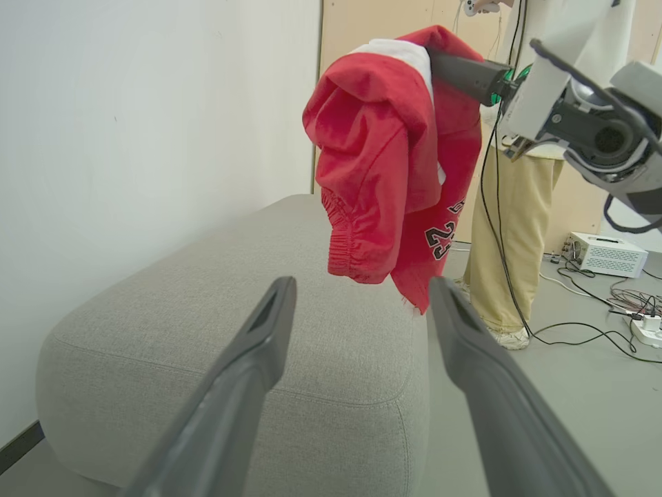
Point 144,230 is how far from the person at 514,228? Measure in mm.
About 1010mm.
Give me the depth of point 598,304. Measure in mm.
About 1423mm.
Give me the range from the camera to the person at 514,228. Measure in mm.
About 931mm.
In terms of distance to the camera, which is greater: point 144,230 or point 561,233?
Point 561,233.
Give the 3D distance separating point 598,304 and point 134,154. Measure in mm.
About 1886mm.
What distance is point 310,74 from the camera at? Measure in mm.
About 1666mm.
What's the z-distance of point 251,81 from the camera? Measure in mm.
About 1211mm.
